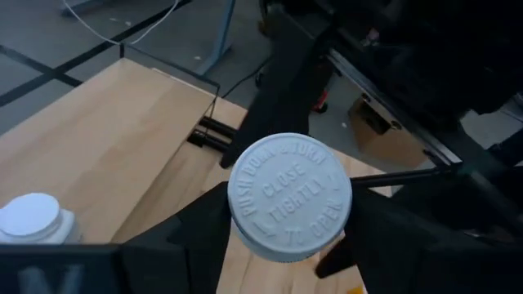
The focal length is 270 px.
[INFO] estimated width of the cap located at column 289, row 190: 1.7 in.
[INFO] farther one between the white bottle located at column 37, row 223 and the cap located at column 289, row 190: The white bottle.
